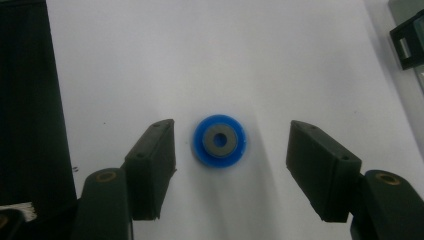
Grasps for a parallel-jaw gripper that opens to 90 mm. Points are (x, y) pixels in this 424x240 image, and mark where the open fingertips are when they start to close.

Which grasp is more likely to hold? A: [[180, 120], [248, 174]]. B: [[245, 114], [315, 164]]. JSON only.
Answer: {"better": "A", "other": "slips"}

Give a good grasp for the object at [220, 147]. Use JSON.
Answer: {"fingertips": [[193, 105], [245, 179]]}

